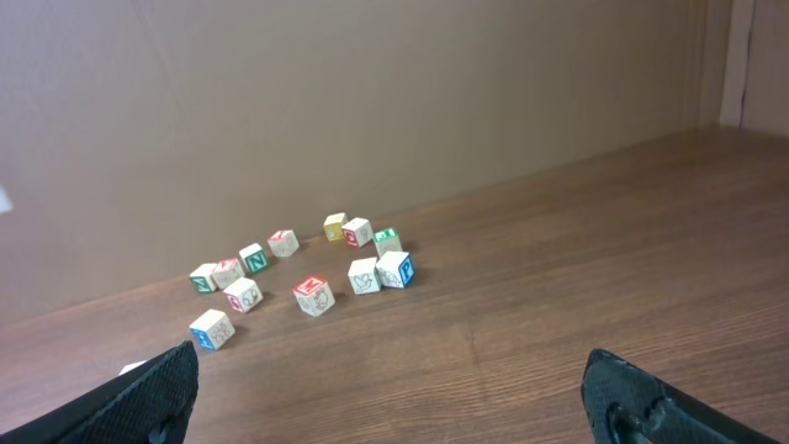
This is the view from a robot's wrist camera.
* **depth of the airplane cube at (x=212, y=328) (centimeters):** 43.3
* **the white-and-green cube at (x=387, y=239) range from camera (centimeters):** 50.1
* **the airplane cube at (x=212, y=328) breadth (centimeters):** 4.0
